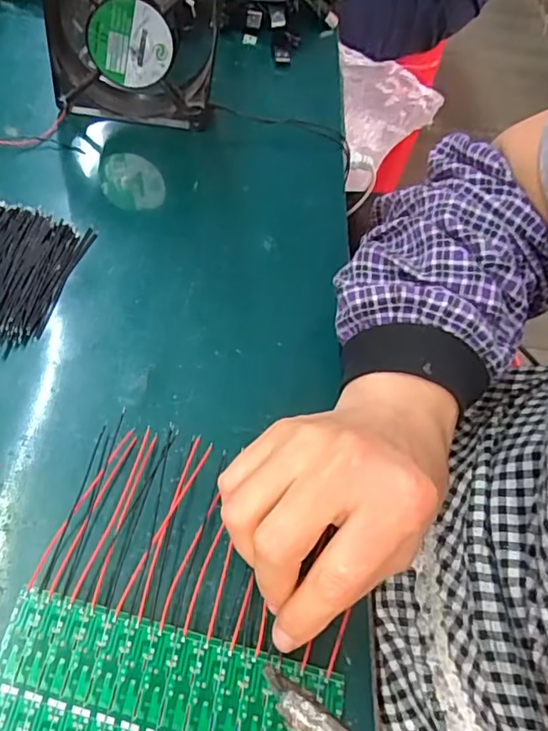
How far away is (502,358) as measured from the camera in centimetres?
31.8

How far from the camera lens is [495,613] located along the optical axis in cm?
31.0

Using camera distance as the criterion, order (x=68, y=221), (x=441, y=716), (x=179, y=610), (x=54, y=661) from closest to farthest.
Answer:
(x=54, y=661), (x=179, y=610), (x=441, y=716), (x=68, y=221)

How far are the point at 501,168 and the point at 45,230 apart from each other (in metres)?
0.28

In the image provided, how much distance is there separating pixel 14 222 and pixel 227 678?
29.9 centimetres

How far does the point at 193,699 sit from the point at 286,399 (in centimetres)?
16.5

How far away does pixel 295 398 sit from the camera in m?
0.32

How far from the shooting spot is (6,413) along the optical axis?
27.8cm

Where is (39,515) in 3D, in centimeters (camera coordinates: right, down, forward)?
(-12.3, 7.9, 25.4)

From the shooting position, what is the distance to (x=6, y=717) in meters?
0.20

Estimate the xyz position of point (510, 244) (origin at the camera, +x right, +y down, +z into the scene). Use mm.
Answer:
(127, -67, 348)

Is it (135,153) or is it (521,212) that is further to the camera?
(135,153)

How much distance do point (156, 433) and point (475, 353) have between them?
176mm

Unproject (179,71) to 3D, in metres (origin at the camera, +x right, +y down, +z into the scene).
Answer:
(-0.094, -0.267, 0.496)

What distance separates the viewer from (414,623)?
32.4 centimetres

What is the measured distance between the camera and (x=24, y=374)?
0.29m

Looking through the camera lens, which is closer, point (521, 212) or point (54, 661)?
point (54, 661)

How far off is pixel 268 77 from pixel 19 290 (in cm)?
30.3

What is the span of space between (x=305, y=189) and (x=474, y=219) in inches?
5.13

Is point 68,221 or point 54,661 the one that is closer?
point 54,661

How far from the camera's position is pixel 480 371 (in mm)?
317

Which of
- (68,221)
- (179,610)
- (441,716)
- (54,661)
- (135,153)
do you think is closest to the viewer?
(54,661)

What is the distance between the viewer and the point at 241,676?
9.07 inches
